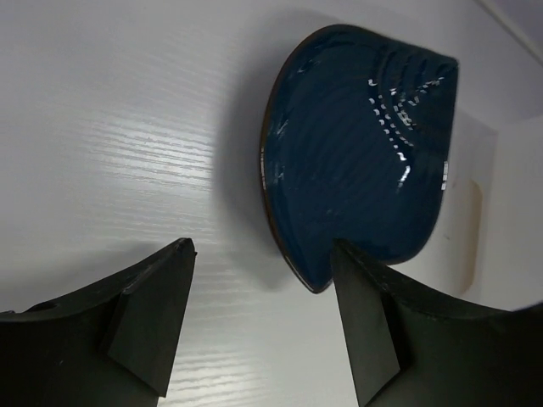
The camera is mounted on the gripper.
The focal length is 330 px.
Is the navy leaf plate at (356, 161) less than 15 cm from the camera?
no
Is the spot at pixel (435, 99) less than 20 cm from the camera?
no
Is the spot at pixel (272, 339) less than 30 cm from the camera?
yes
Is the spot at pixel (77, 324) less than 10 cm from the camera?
yes
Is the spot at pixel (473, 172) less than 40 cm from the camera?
yes
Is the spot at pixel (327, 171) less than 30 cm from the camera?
yes
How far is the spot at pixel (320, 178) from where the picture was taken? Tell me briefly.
Estimated at 20 cm.
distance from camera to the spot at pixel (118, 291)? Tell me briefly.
Around 9 cm.
